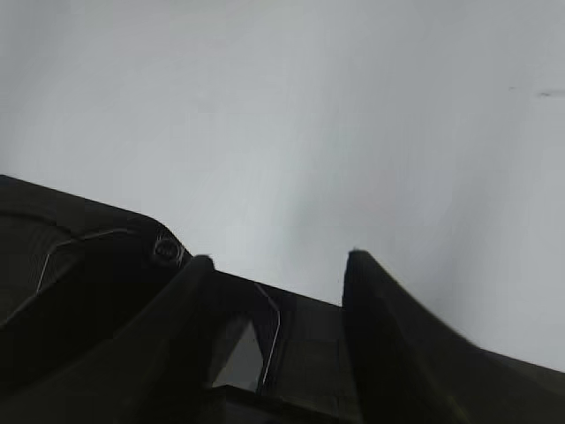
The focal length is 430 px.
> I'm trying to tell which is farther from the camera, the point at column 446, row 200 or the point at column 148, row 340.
The point at column 446, row 200
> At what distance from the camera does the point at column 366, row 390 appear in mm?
99 mm
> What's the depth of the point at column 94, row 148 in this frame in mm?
312 mm
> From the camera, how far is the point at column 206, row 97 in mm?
303 mm
